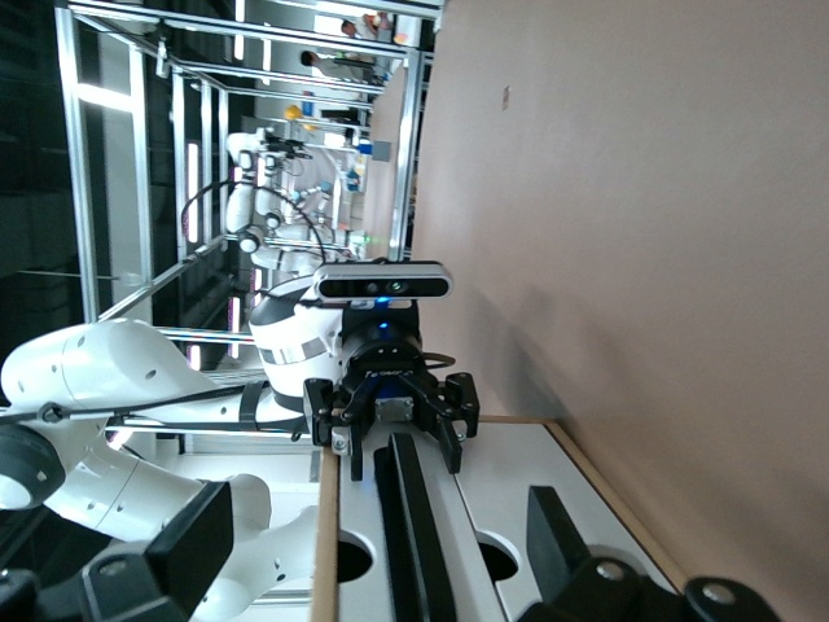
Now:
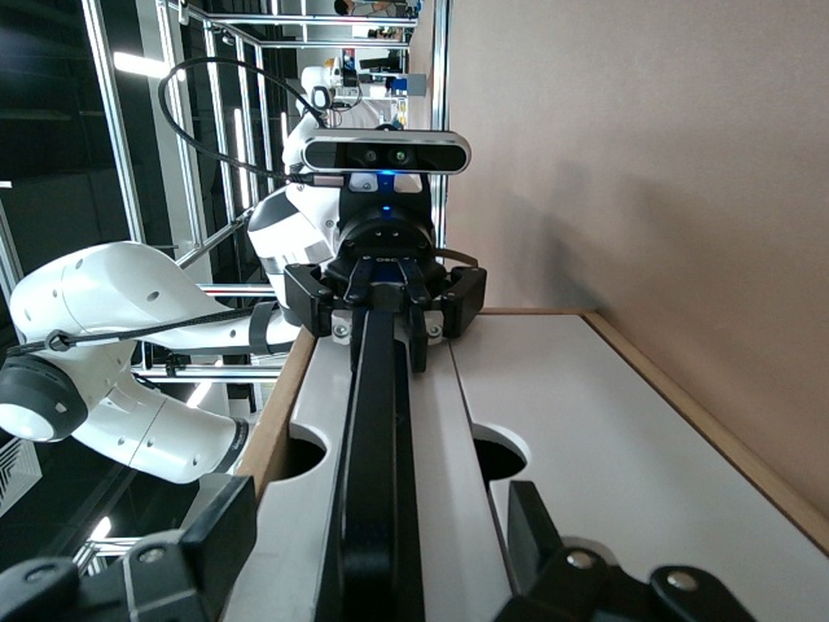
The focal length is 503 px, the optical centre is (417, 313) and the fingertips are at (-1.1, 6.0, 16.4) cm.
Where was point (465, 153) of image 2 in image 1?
[448, 283]
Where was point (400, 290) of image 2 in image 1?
[407, 405]
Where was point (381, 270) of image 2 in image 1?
[385, 384]
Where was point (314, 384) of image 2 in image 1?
[349, 492]
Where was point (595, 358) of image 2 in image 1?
[559, 470]
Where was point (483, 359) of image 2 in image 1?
[472, 468]
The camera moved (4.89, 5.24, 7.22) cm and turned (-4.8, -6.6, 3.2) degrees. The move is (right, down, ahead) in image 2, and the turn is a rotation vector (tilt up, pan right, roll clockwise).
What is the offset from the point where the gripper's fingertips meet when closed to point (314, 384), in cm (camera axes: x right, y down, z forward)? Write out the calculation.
Same point in image 1: (349, 492)
Lens distortion: small
Corrected for the turn = (349, 492) rotated by (4.8, 6.6, -3.2) degrees = (417, 446)
Parallax in x = 417 - 314 = 103 px
Pixels from centre = 417 - 417 = 0 px
Depth = (focal length * move right - pixels from centre * move ahead) / parallax = (503 * 4.89 - 0 * 7.22) / 103 = (2459.67 - 0) / 103 = 2459.67 / 103 = 23.9 cm
Right of the camera = (x - centre x) * depth / focal length = (314 - 417) * 23.9 / 503 = -4.9 cm
Down from the camera = (y - centre y) * depth / focal length = (384 - 313) * 23.9 / 503 = 3.4 cm
From the fingertips = (right, down, depth) - fingertips = (-4.9, 3.4, 23.9) - (-1.1, 6.0, 16.4) = (-3.8, -2.6, 7.5) cm
Would the fingertips close on that exact spot? no
